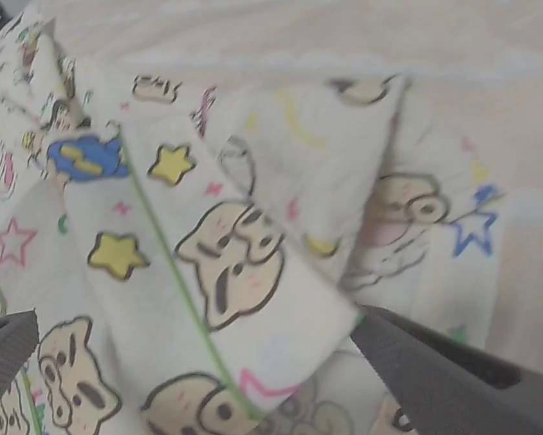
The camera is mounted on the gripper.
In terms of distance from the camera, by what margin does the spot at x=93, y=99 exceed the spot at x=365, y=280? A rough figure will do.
approx. 8 centimetres
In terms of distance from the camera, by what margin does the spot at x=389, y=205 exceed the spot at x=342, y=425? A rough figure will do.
approx. 2 centimetres
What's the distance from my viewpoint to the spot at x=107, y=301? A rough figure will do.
approx. 11 centimetres
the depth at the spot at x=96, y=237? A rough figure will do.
approx. 12 centimetres
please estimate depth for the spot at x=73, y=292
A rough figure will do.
approx. 12 centimetres
